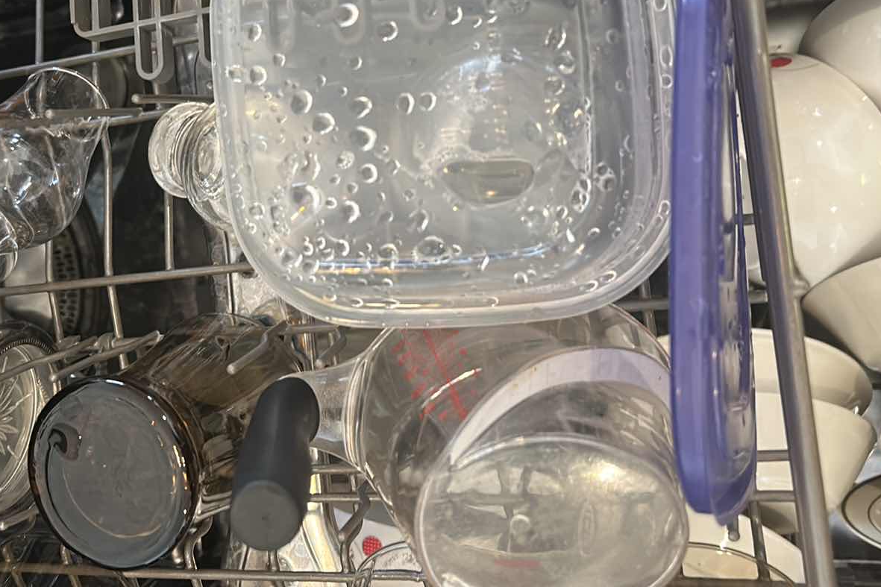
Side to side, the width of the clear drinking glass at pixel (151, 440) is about 7.7 cm.
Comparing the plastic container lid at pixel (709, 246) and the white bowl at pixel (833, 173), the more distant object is the white bowl.
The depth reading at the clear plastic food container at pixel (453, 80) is 42.8 cm.
